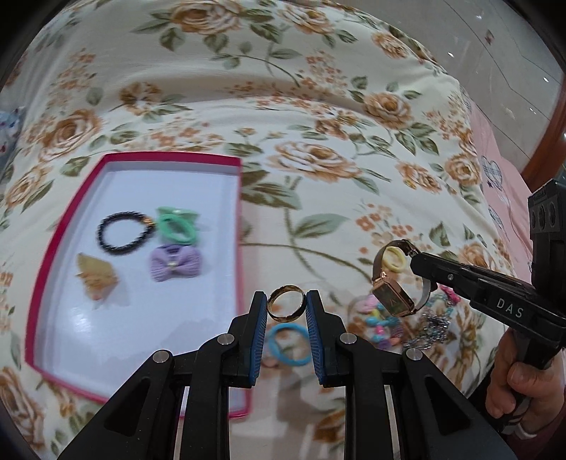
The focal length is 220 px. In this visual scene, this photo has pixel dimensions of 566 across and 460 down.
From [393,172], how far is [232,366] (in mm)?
457

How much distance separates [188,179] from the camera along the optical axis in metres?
0.258

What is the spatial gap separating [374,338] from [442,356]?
3.89 inches

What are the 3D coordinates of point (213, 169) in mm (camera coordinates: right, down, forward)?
(-100, -99, 275)

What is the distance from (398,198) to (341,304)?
0.242 metres

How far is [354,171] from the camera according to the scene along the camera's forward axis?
0.354 meters

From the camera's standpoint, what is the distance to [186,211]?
0.676 ft

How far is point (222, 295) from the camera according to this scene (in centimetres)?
18.5

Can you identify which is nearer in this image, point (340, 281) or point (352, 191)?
point (340, 281)

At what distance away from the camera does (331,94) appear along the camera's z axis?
47.3 centimetres

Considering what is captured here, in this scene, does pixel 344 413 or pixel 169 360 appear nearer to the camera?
pixel 169 360

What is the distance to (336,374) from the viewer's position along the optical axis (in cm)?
6.5

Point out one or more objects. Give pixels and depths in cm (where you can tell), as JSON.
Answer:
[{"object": "red-rimmed tray", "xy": [64, 248]}, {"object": "gold ring", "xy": [286, 307]}, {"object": "watch", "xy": [393, 295], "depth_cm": 13.9}, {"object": "blue ring", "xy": [288, 345]}, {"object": "purple bow", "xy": [175, 264], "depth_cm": 17.6}, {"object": "green hair tie", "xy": [177, 225]}]

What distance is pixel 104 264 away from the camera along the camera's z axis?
0.480 ft

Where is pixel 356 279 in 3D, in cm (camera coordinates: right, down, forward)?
(7.5, 4.1, 22.5)

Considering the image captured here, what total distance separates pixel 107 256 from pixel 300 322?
203mm

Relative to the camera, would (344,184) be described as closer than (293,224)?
No

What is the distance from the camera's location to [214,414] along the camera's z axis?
0.044 m
